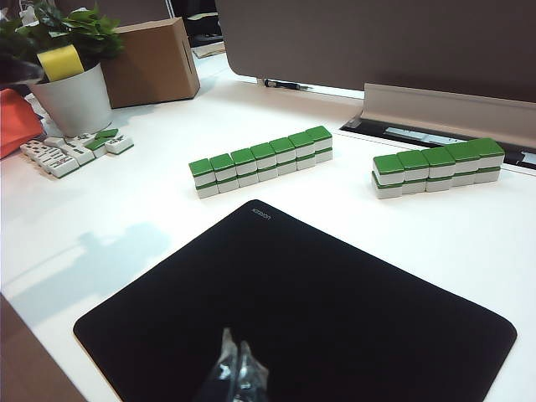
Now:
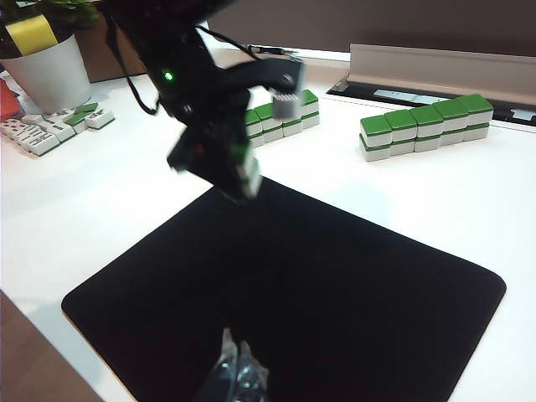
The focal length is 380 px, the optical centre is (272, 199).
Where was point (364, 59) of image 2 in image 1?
[378, 98]
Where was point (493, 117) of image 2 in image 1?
[504, 161]
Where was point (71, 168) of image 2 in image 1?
[89, 192]
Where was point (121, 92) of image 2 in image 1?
[142, 119]
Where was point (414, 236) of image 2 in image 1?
[423, 276]
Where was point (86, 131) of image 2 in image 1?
[105, 155]
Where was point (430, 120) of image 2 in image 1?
[442, 161]
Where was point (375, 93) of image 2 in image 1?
[387, 130]
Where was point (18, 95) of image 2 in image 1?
[41, 118]
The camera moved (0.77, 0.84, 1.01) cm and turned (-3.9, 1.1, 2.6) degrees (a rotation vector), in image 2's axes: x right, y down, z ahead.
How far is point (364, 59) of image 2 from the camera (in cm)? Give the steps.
Match in image 1: (378, 98)
Lens distortion: small
Without the rotation = (378, 98) rotated by (3.9, -1.1, -2.6) degrees = (367, 66)
Shift in y = 66 - 59 = 7 px, too small to triangulate
Estimated depth ≈ 71.2 cm
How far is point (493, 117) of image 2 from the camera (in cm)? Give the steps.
Match in image 1: (504, 161)
Lens distortion: small
Without the rotation = (504, 161) rotated by (3.9, -1.1, -2.6) degrees = (494, 125)
Shift in y = 125 - 117 = 8 px, too small to triangulate
Estimated depth ≈ 55.6 cm
